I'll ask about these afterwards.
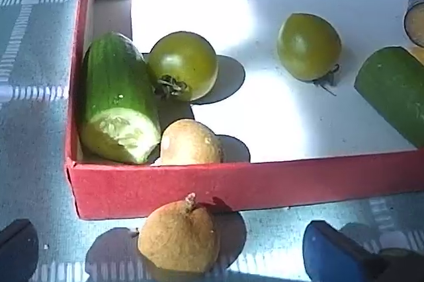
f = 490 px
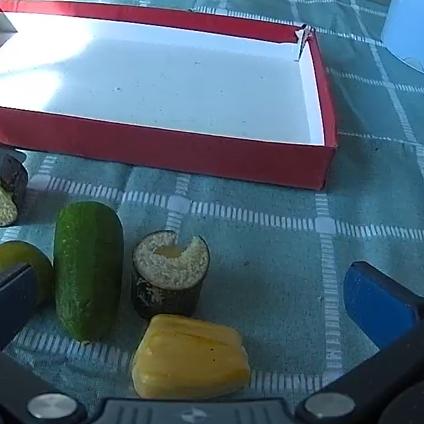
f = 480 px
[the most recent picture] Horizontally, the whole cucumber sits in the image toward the left.
